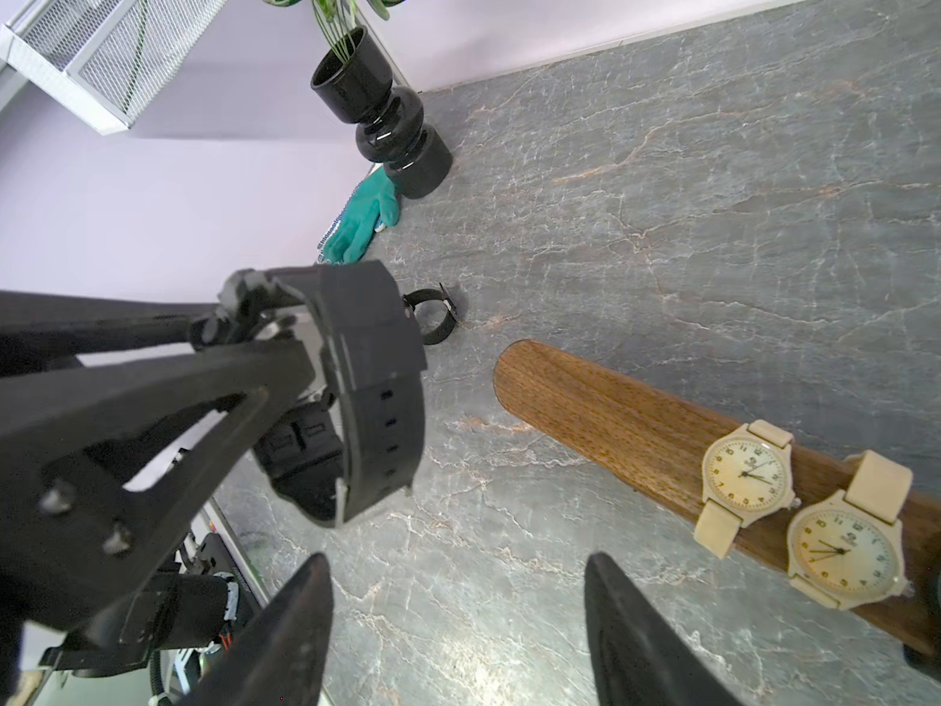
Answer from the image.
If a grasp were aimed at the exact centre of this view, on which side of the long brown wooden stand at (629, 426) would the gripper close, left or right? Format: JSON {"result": "left"}
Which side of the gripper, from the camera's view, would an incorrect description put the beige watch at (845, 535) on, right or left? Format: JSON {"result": "left"}
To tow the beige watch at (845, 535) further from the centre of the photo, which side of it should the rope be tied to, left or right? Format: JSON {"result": "right"}
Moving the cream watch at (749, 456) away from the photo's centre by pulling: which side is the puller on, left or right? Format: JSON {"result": "right"}
